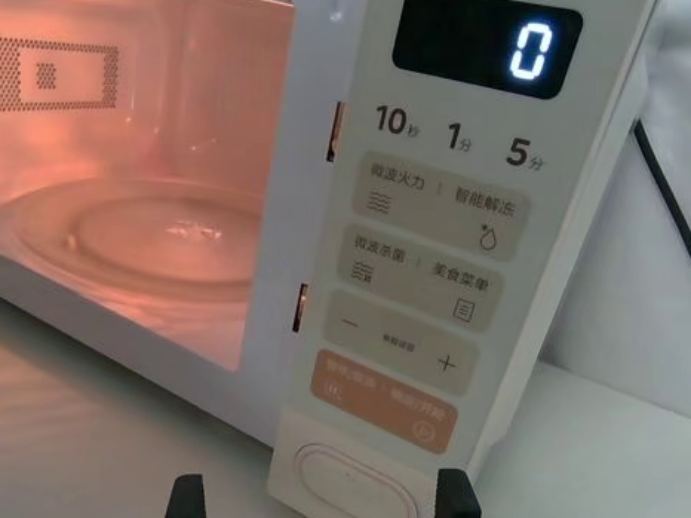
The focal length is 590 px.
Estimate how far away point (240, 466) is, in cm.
30.7
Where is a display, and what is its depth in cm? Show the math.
Location: (496, 43)
Endpoints: (401, 22), (571, 57)
Size in pixels = sqrt((571 - 401)**2 + (57 - 22)**2) = 174 px
Physical size ~ 5.2 cm
Distance from the camera = focal length * physical size / size in pixels = 590 * 5.2 / 174 = 17.6 cm
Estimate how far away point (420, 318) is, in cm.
20.8
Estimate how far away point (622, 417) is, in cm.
43.2
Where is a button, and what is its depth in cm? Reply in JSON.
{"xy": [341, 481], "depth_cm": 24.8}
